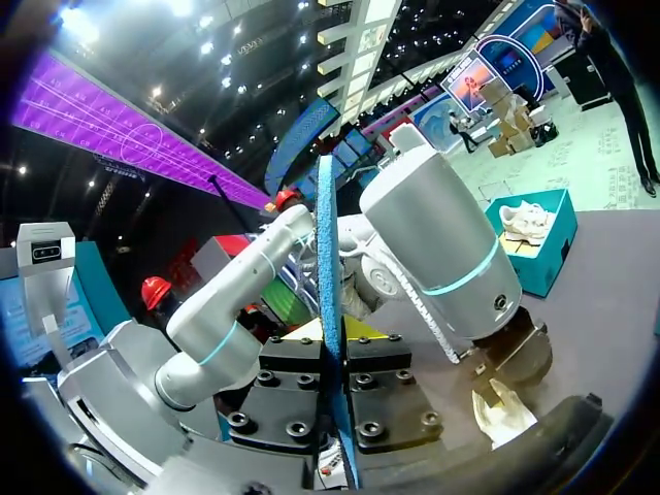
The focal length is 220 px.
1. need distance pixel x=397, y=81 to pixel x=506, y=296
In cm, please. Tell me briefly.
The distance of pixel x=397, y=81 from pixel x=506, y=296 is about 988.9 centimeters.
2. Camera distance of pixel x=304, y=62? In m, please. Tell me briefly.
Looking through the camera, pixel x=304, y=62 is about 5.290 meters away.
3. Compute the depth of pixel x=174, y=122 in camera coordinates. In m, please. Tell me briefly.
The range from the camera to pixel x=174, y=122 is 4.269 meters.
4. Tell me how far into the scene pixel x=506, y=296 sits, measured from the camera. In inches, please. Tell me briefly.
The z-distance from the camera to pixel x=506, y=296 is 6.0 inches.
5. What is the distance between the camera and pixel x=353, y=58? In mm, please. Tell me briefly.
The camera is separated from pixel x=353, y=58 by 5703 millimeters.
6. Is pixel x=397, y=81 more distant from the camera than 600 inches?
no
